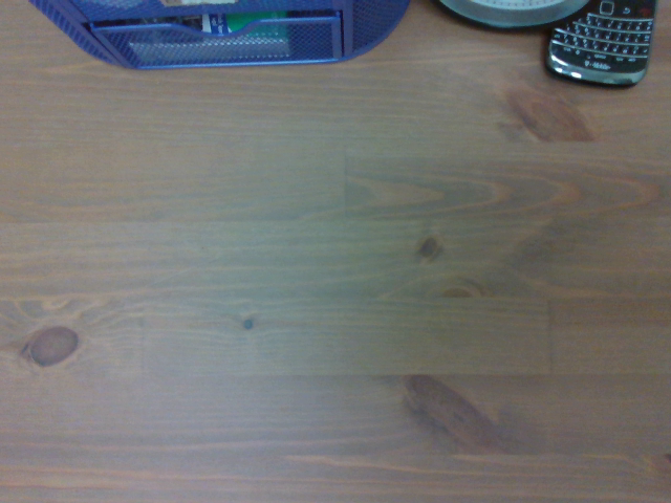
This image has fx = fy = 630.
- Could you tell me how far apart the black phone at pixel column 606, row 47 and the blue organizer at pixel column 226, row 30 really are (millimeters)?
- 209mm
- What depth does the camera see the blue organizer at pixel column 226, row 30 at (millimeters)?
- 336mm
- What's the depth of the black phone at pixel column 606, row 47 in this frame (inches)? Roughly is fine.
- 14in
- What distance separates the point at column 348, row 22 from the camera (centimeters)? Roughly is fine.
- 33cm
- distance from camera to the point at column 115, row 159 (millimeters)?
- 369mm
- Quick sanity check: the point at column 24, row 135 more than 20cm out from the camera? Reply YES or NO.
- YES
